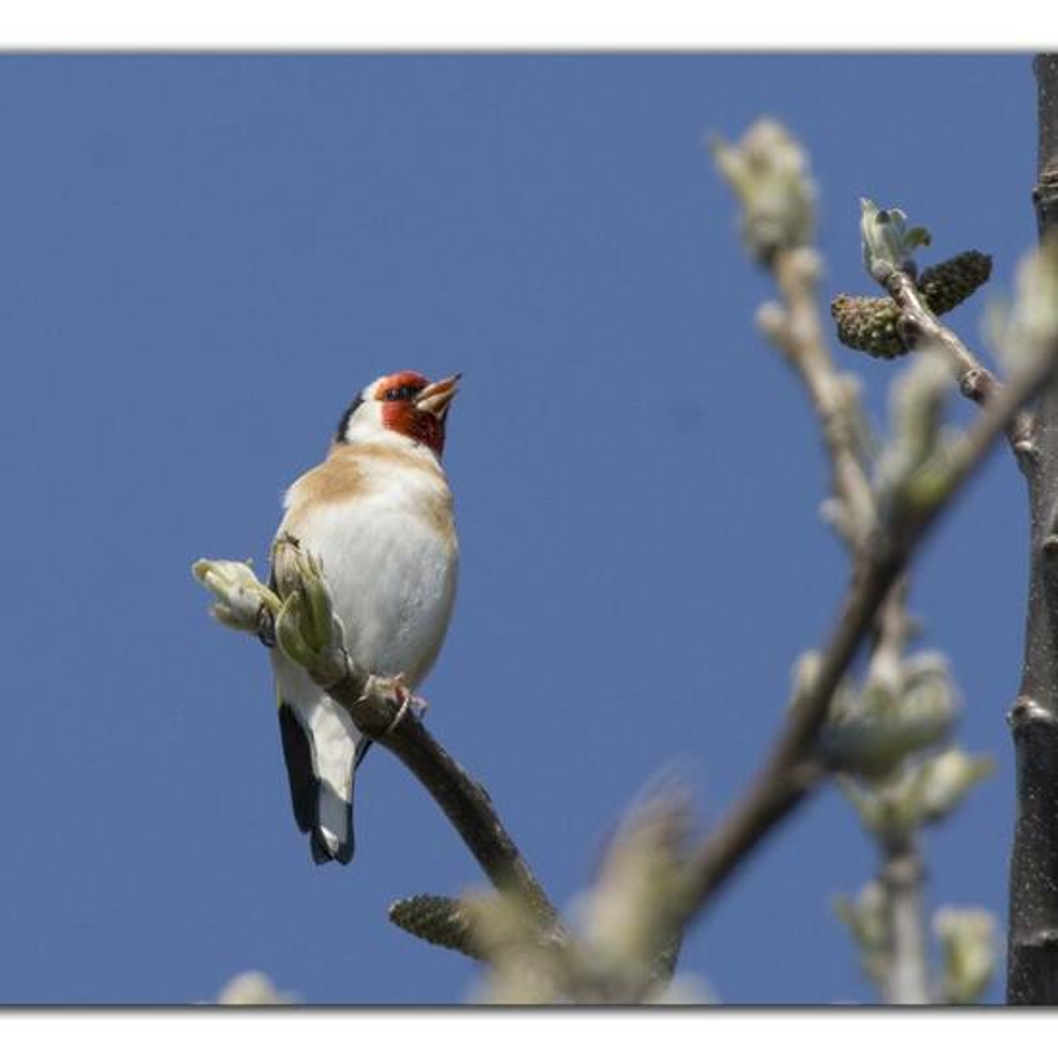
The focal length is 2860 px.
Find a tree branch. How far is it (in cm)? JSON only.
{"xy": [368, 703], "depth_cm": 72.0}
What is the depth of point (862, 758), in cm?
41.9
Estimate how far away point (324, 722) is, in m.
1.07
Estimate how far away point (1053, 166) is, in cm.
65.7
